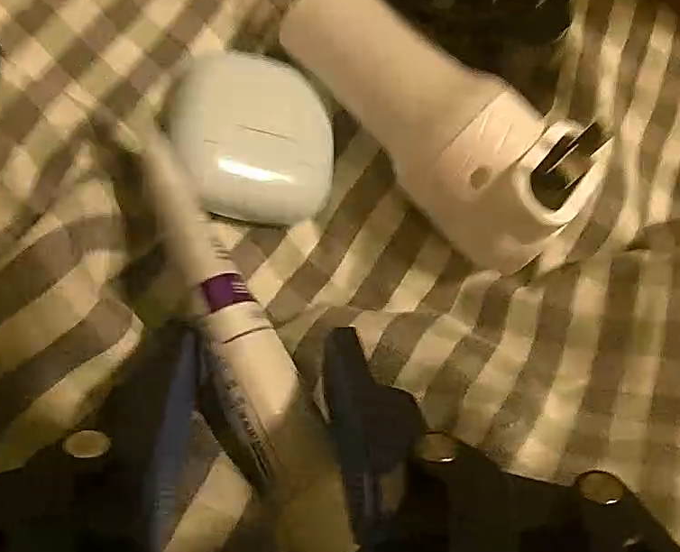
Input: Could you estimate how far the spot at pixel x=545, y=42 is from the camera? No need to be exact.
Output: Its depth is about 13 cm.
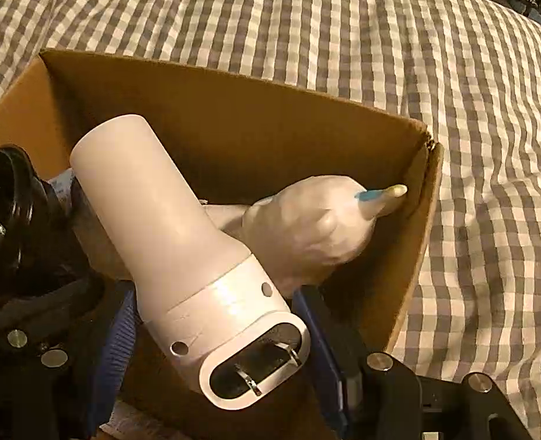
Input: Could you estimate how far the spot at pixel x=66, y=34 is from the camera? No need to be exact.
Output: Its depth is about 25 cm.
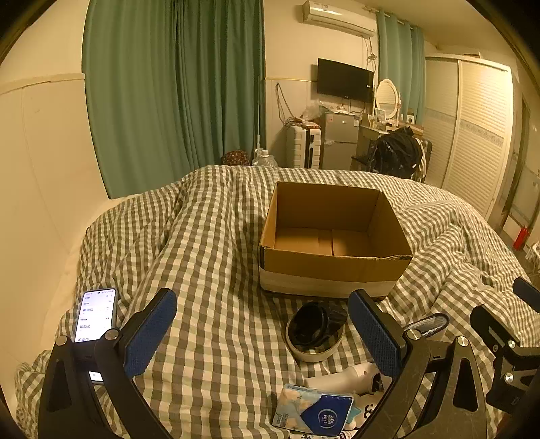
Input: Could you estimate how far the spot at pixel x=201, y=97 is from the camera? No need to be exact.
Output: Its depth is about 182 cm.
